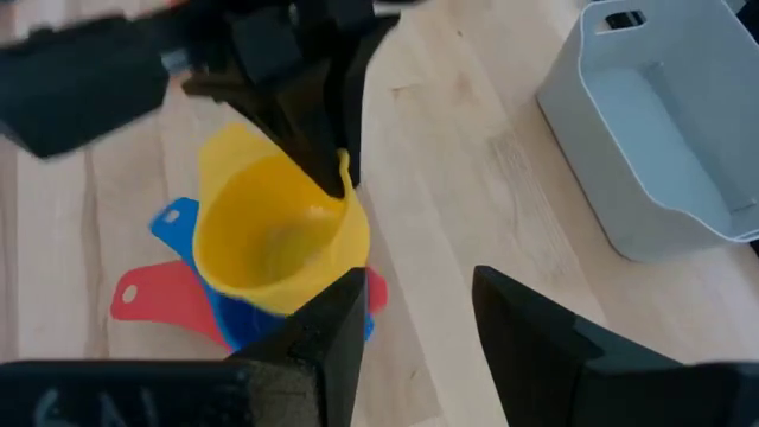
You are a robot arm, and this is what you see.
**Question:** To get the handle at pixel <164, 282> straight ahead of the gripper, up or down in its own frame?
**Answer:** down

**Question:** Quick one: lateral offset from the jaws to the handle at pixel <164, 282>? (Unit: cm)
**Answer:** left by 15.1 centimetres

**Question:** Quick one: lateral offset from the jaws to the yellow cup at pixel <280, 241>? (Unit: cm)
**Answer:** left by 6.6 centimetres

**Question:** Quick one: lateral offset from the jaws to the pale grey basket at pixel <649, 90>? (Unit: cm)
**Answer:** right by 24.6 centimetres

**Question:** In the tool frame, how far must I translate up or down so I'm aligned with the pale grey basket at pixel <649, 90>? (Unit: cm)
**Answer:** up by 4.1 centimetres

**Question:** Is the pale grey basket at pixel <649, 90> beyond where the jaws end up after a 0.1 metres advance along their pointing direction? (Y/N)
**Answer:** Y

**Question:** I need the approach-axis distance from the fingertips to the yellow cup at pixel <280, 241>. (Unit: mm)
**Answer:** about 94 millimetres

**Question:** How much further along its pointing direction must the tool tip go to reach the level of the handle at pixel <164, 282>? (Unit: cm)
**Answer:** about 12.0 centimetres

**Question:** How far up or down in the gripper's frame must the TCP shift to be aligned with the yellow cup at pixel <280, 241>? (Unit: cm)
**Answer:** down by 2.9 centimetres

